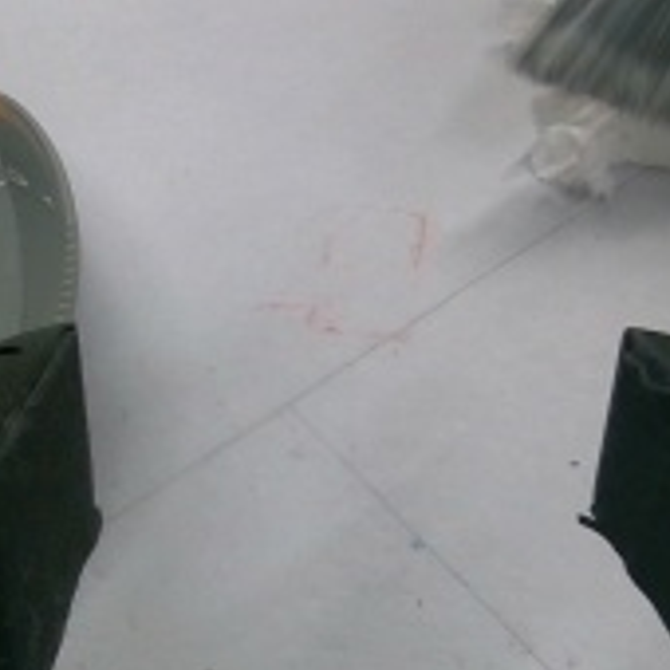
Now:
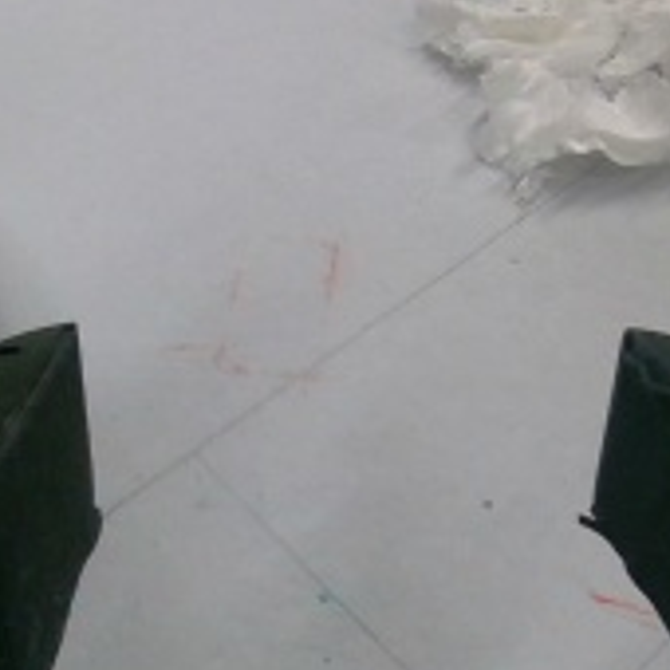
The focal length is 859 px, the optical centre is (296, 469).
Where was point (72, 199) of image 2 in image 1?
[168, 164]
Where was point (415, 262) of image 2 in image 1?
[501, 234]
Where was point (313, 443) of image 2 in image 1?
[403, 400]
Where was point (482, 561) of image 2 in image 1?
[569, 517]
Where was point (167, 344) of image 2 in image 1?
[261, 303]
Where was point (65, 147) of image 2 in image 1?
[159, 116]
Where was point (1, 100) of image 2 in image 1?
[98, 70]
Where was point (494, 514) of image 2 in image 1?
[580, 474]
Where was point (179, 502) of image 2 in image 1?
[274, 450]
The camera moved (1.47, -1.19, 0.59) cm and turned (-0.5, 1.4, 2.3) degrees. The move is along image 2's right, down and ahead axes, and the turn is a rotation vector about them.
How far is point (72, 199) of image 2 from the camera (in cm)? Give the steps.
Same point in image 1: (168, 164)
Lens distortion: small
With the camera's turn undone = (168, 164) rotated by (0.5, -1.4, -2.3) degrees = (134, 160)
Parallax in x = 134 - 72 = 62 px
Pixels from centre = 134 - 296 = -162 px
Depth = (focal length · move right - pixels from centre · move ahead) / parallax = (859 · 1.47 - (-162) · 0.59) / 62 = (1262.73 - (-95.58)) / 62 = 1358.31 / 62 = 21.9 cm
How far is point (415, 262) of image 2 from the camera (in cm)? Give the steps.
Same point in image 1: (501, 234)
Lens distortion: small
With the camera's turn undone = (501, 234) rotated by (0.5, -1.4, -2.3) degrees = (470, 220)
Parallax in x = 470 - 415 = 55 px
Pixels from centre = 470 - 296 = 174 px
Depth = (focal length · move right - pixels from centre · move ahead) / parallax = (859 · 1.47 - 174 · 0.59) / 55 = (1262.73 - 102.66) / 55 = 1160.07 / 55 = 21.1 cm
